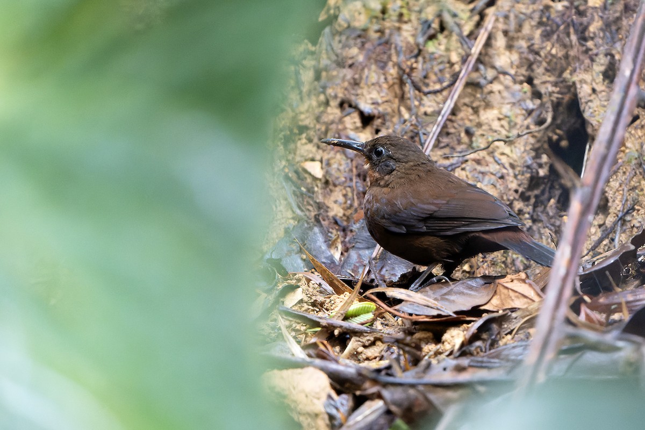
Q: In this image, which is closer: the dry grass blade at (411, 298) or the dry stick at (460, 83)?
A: The dry grass blade
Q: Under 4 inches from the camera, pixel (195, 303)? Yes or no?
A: No
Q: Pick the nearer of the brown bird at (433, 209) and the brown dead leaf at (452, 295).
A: The brown dead leaf
